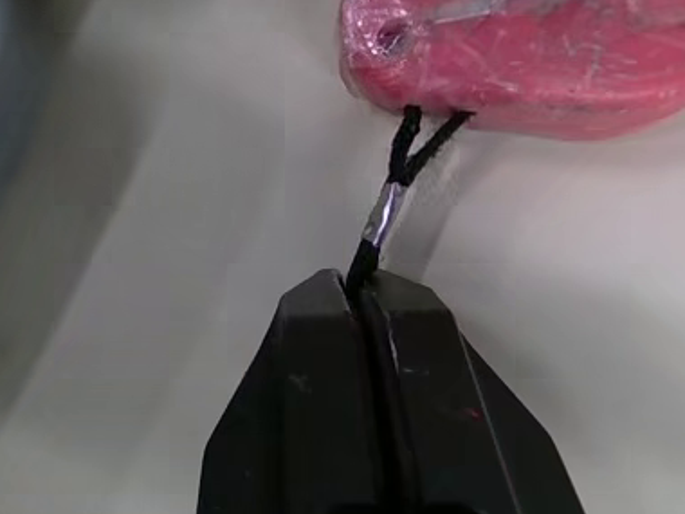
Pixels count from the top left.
Which is farther out, point <532, 123> or point <370, 453>?
Answer: Point <532, 123>, it's more distant.
Quick one: depth of point <38, 323>? (Unit: cm)
Answer: Roughly 10.0 centimetres from the viewpoint.
Depth to point <678, 249>, please. (Unit: cm)
Answer: Looks like 9.9 centimetres.
